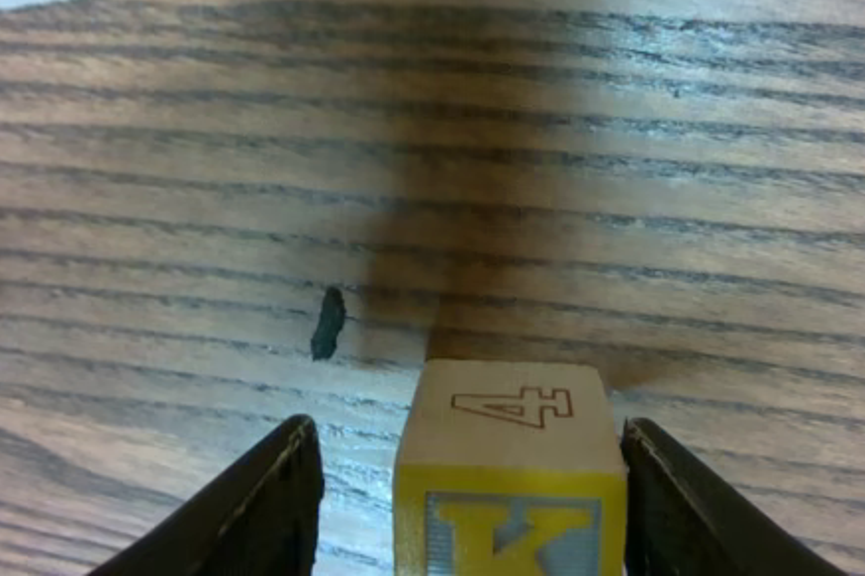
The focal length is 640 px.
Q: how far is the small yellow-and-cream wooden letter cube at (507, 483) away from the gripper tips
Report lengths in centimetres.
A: 1.6 centimeters
